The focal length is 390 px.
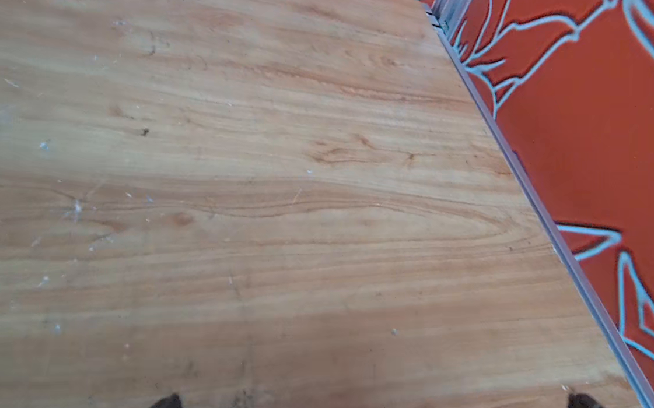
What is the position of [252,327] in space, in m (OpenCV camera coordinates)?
(-0.034, 0.055, 0.194)

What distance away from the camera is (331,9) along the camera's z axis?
0.406 meters

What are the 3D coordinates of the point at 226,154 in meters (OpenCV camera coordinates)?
(-0.061, -0.030, 0.254)

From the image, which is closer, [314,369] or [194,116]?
[314,369]

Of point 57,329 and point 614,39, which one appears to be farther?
point 614,39

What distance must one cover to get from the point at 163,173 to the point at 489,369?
210 millimetres

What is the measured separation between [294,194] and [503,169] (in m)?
0.193

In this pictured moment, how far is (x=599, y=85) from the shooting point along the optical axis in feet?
1.097

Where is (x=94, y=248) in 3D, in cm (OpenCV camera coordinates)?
(-10.7, 1.9, 19.8)

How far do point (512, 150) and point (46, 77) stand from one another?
1.401 feet

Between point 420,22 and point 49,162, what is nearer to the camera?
point 49,162

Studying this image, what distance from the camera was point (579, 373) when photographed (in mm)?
225

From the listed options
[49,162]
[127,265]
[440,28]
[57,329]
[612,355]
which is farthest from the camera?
[440,28]

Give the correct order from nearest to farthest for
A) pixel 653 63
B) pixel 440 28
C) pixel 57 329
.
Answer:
pixel 57 329 < pixel 653 63 < pixel 440 28

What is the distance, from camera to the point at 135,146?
0.239 m

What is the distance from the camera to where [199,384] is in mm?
175

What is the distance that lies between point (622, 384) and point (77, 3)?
442mm

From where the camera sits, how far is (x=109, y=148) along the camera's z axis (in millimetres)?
234

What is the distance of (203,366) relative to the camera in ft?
0.588

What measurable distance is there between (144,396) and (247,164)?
130 mm

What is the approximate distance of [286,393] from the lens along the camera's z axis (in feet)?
0.593

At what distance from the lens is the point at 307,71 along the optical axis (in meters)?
0.330

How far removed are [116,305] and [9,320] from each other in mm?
36
